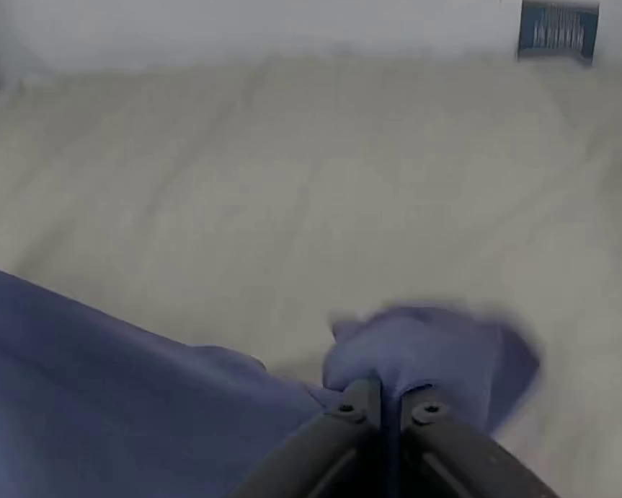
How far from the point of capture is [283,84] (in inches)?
27.09

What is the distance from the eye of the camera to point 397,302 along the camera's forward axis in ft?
1.00

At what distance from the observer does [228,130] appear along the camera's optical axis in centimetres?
57.2

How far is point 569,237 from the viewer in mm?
307

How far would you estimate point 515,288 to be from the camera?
0.29m

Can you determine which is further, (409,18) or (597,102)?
(409,18)

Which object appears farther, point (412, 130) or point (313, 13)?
point (313, 13)

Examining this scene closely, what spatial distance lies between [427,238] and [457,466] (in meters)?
0.29

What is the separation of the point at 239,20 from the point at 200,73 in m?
0.19

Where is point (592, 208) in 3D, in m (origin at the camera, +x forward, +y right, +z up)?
(0.324, 0.267, 0.034)

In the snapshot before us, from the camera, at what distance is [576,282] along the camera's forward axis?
0.903 ft

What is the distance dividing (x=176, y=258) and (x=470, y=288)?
0.27 meters

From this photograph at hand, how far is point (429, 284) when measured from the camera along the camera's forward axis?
0.31 meters

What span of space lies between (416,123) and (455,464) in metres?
0.50

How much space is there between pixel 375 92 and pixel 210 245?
0.38 meters

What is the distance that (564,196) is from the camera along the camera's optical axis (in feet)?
1.13

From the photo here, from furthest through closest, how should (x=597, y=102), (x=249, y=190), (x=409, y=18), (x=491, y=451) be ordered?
(x=409, y=18) → (x=597, y=102) → (x=249, y=190) → (x=491, y=451)

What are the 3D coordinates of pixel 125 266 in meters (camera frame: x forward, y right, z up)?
(0.390, -0.187, -0.020)

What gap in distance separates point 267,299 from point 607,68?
2.534ft

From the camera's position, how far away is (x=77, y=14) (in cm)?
99.3

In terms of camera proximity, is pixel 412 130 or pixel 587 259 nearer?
pixel 587 259

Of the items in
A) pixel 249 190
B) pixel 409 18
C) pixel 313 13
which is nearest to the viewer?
pixel 249 190

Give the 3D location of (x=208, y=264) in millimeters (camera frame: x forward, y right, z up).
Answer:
(372, -94, -15)
